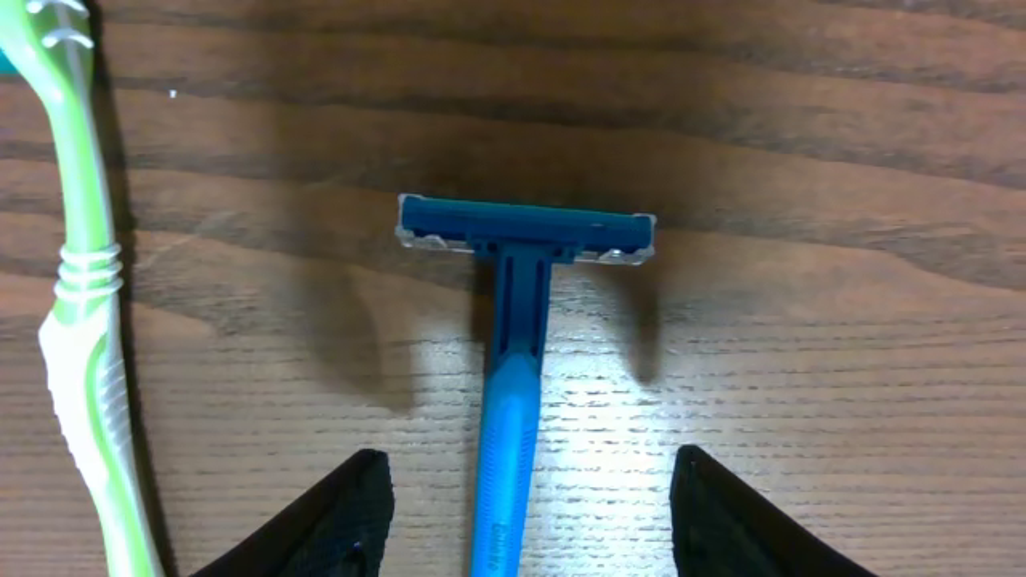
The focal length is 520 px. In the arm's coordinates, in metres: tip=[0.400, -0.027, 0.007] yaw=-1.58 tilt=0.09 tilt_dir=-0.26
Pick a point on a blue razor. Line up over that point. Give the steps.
Blue razor: at (513, 387)
Where the gripper would land: (512, 473)
Error right in the picture: about 0.000 m
Error up in the picture: about 0.020 m
Picture right, in the arm's axes = (cos(yaw), sin(yaw)) = (cos(-1.58), sin(-1.58)) = (-0.009, -1.000)
Picture up, in the arm's axes = (-sin(yaw), cos(yaw)) = (1.000, -0.009)
Move = error right * picture right + error up * picture up = 0.000 * (-0.009, -1.000) + 0.020 * (1.000, -0.009) = (0.020, 0.000) m
New position = tip + move = (0.400, -0.027) + (0.020, 0.000) = (0.420, -0.027) m
Distance to move = sqrt(0.020^2 + 0.000^2) = 0.02000 m
Already lined up (within 0.02 m)? 0.02000 >= 0.02, so no
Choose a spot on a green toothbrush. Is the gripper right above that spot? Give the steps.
Green toothbrush: at (80, 305)
Where the gripper would land: (512, 473)
Error right in the picture: about -0.075 m
Error up in the picture: about 0.030 m
Picture right, in the arm's axes = (cos(yaw), sin(yaw)) = (cos(-1.58), sin(-1.58)) = (-0.009, -1.000)
Picture up, in the arm's axes = (-sin(yaw), cos(yaw)) = (1.000, -0.009)
Move = error right * picture right + error up * picture up = -0.075 * (-0.009, -1.000) + 0.030 * (1.000, -0.009) = (0.031, 0.075) m
New position = tip + move = (0.400, -0.027) + (0.031, 0.075) = (0.431, 0.048) m
Distance to move = sqrt(0.031^2 + 0.075^2) = 0.081 m
Lined up (within 0.02 m)? 0.081 >= 0.02, so no
